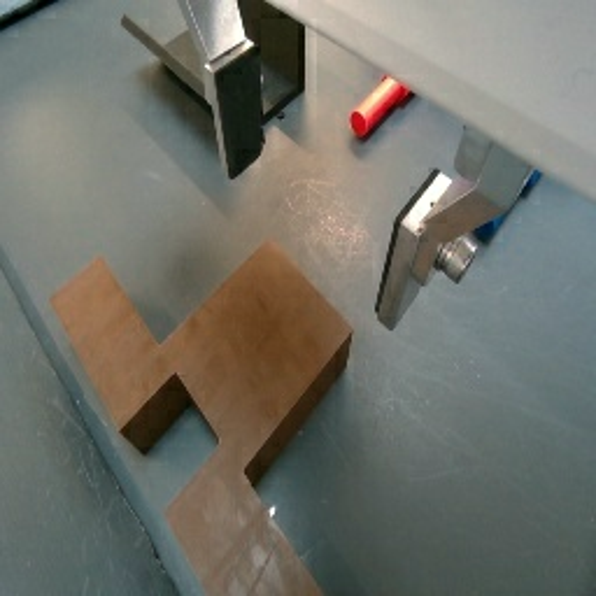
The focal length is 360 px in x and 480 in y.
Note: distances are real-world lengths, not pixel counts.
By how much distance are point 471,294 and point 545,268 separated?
0.167 ft

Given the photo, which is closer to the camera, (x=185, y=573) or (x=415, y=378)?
(x=185, y=573)

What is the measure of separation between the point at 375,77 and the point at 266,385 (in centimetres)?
23.4

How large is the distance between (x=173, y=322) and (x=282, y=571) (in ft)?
0.400

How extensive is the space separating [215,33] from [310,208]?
0.391 feet

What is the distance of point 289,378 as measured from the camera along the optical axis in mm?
163

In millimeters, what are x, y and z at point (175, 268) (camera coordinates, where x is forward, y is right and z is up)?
(228, -72, 14)

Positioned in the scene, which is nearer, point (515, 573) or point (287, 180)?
point (515, 573)

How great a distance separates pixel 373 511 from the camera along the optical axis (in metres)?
0.167

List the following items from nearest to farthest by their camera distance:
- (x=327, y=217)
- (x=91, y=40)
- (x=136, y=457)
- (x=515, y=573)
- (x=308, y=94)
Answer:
(x=515, y=573)
(x=136, y=457)
(x=327, y=217)
(x=308, y=94)
(x=91, y=40)

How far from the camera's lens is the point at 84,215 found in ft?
0.815

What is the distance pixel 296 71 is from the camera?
284 millimetres

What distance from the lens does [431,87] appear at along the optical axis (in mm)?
71

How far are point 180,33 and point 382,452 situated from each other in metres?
0.329

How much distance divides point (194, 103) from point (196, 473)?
0.758ft

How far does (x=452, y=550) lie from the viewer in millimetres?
160

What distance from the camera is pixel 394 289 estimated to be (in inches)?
4.98

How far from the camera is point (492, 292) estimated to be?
214 millimetres

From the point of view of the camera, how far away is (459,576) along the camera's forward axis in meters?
0.156

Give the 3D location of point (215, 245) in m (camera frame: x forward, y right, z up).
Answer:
(0.234, -0.049, 0.025)

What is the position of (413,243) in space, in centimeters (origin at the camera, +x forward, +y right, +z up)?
(11.1, 3.7, 1.3)

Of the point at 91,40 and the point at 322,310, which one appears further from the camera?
the point at 91,40

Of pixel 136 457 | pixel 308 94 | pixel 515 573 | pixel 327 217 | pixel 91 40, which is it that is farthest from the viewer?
pixel 91 40
